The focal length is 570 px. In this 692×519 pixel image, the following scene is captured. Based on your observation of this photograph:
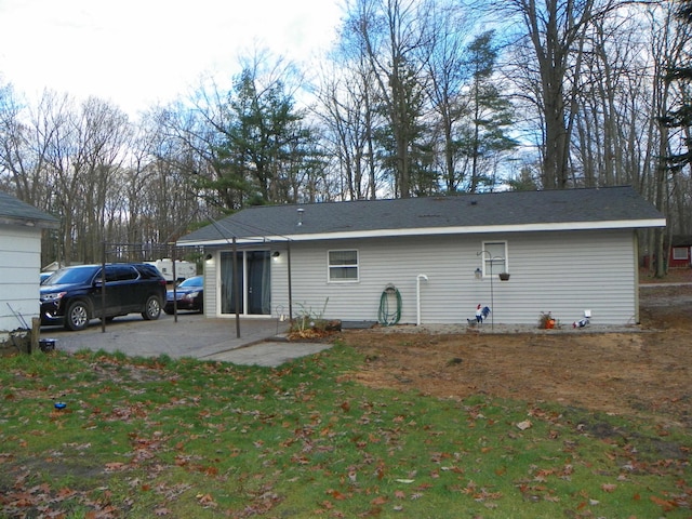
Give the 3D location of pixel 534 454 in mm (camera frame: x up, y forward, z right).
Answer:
(-1601, 4707, 1548)

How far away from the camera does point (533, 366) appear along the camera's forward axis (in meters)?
8.91

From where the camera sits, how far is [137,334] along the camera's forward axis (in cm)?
1265

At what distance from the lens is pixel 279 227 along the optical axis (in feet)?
53.2

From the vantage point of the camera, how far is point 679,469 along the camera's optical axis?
14.3 feet

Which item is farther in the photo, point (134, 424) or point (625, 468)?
point (134, 424)

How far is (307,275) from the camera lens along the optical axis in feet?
51.6

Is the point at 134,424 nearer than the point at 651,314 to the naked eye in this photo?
Yes

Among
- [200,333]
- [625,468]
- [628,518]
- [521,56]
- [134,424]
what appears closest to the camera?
[628,518]

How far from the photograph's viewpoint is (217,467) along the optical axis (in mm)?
4477

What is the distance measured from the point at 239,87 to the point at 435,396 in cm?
2704

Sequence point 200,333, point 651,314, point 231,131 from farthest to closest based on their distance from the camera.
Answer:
point 231,131 > point 651,314 > point 200,333

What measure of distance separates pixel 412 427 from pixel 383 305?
9391mm

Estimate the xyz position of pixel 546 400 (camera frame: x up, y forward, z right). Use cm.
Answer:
(-164, 666, 233)

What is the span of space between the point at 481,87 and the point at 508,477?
27116mm

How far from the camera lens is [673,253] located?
49.8 metres

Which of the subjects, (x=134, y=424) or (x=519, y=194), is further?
(x=519, y=194)

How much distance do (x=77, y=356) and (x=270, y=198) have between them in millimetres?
22584

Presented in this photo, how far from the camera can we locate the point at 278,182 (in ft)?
104

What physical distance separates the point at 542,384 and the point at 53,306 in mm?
10778

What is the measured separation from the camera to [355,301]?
15.3m

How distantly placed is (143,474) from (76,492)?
48 cm

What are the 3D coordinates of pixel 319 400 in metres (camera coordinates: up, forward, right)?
(-1.67, 6.78, -0.31)
